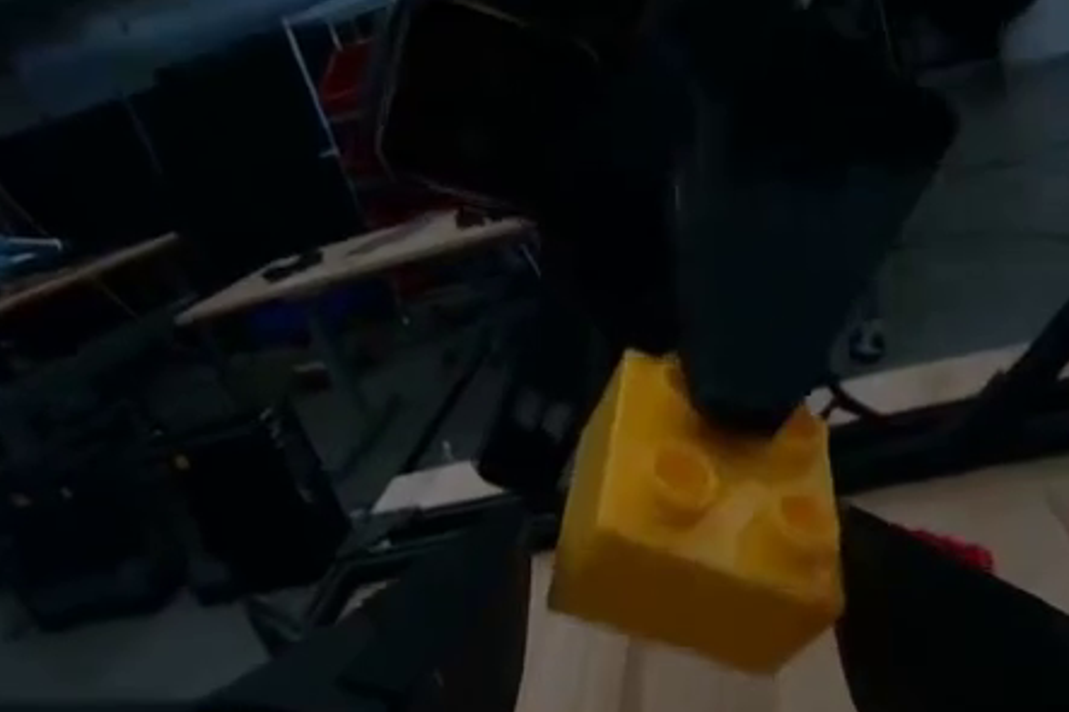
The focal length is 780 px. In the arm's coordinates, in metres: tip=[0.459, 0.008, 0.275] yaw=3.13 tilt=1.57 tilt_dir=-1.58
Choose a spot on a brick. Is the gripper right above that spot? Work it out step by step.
Brick: at (705, 515)
Where the gripper would land: (695, 548)
Gap right in the picture: about 0.003 m
Gap up in the picture: about -0.016 m, ignoring height (the point only appears above the landing spot because of the viewpoint)
Picture right, in the arm's axes = (cos(yaw), sin(yaw)) = (cos(3.13), sin(3.13)) = (-1.000, 0.012)
Picture up, in the arm's axes = (-sin(yaw), cos(yaw)) = (-0.012, -1.000)
Move = gap right * picture right + gap up * picture up = 0.003 * (-1.000, 0.012) + (-0.016) * (-0.012, -1.000) = (-0.003, 0.016) m
New position = tip + move = (0.459, 0.008) + (-0.003, 0.016) = (0.456, 0.024) m
Distance to move = sqrt((-0.003)^2 + 0.016^2) = 0.016 m
Lined up (within 0.02 m)? 0.016 < 0.02, so yes
